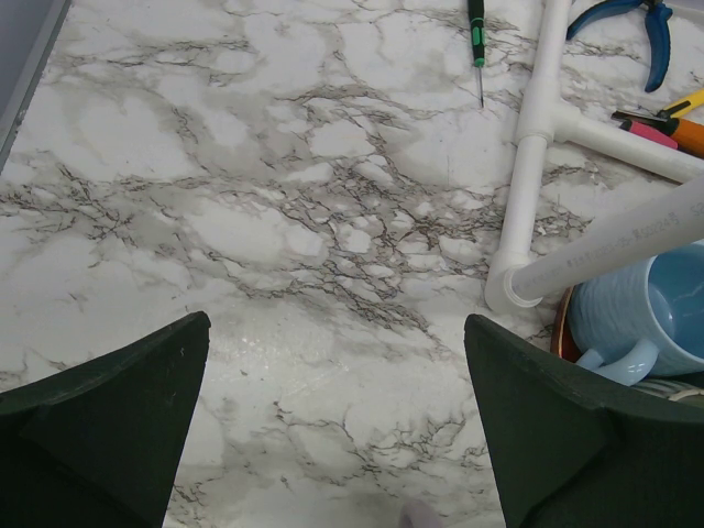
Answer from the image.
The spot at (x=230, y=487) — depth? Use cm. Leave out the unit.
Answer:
30.3
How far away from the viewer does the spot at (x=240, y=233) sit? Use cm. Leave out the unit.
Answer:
35.7
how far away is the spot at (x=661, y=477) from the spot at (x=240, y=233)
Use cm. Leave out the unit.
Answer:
33.4
